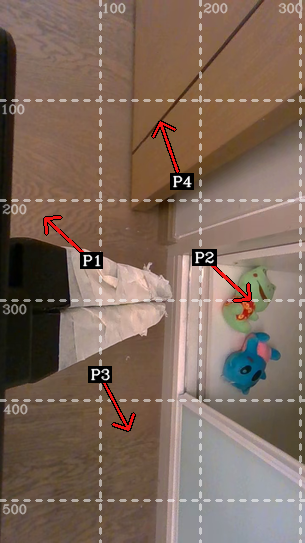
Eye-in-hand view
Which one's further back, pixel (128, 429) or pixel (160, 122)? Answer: pixel (128, 429)
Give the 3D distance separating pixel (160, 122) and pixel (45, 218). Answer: 35.4 cm
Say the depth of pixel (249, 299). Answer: 75.2 cm
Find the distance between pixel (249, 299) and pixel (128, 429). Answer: 48.3 cm
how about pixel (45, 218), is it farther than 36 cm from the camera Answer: yes
